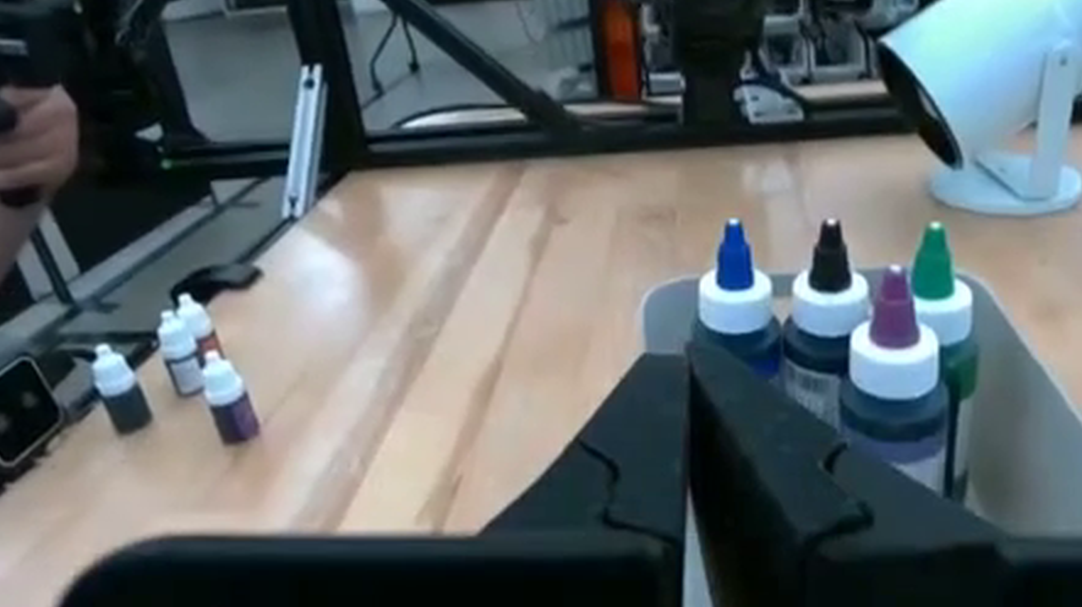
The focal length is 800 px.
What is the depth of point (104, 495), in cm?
37.8
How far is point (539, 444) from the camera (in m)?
0.38
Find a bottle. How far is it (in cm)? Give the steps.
Position in the image: (892, 392)
Opposite edges: (850, 379), (938, 379)
Apparent span = 938 − 850 = 88 px
True span ≈ 2.7 cm
Depth = focal length × true span ÷ apparent span = 800 × 2.7 ÷ 88 = 24.5 cm
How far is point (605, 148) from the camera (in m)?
0.76
